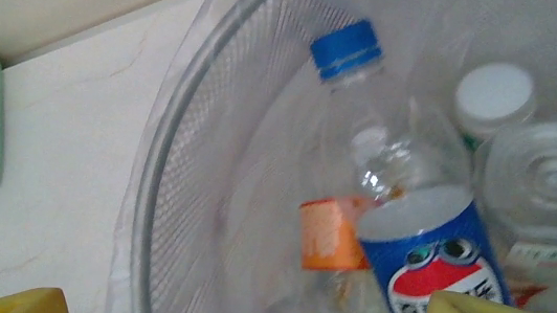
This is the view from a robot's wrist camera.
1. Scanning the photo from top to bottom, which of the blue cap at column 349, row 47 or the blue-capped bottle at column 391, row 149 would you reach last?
The blue-capped bottle
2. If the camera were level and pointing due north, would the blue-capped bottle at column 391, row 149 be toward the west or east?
East
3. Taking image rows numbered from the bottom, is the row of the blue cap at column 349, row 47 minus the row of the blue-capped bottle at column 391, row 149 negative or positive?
Positive
